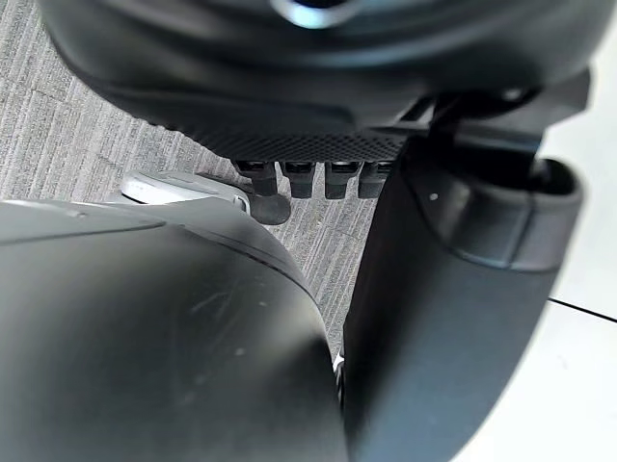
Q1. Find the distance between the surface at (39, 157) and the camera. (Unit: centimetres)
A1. around 46.5 cm

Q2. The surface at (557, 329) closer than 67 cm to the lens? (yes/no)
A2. yes

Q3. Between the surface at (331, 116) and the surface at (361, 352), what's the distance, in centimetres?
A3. around 5.1 cm

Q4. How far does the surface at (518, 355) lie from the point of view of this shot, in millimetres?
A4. around 51 mm

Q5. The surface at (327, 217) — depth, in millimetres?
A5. around 598 mm

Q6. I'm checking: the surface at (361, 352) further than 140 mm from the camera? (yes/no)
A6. no

